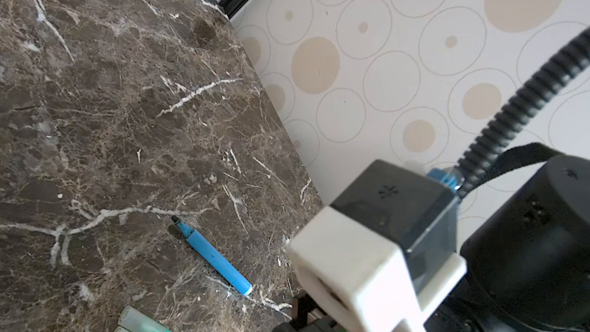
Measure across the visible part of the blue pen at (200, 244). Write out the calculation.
Actual span ≈ 12.1 cm
Edges: (171, 216), (249, 293)
Span in the image = √((249 - 171)² + (293 - 216)²) = 110 px
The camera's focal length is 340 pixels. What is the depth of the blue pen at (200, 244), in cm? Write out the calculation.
Distance = focal length · actual span / span in the image = 340 · 12.1 / 110 = 37.4 cm
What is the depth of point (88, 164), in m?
0.312
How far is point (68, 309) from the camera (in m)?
0.251
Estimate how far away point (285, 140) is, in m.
0.681
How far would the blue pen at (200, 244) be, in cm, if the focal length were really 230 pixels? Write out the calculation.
Distance = focal length · actual span / span in the image = 230 · 12.1 / 110 = 25.3 cm
